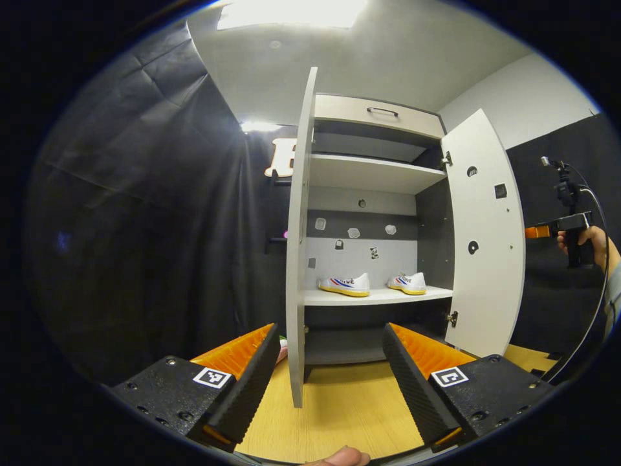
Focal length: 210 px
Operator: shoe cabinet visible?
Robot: Yes.
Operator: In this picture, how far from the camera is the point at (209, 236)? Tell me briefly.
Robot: The camera sees the point at (209, 236) at a depth of 36.7 inches.
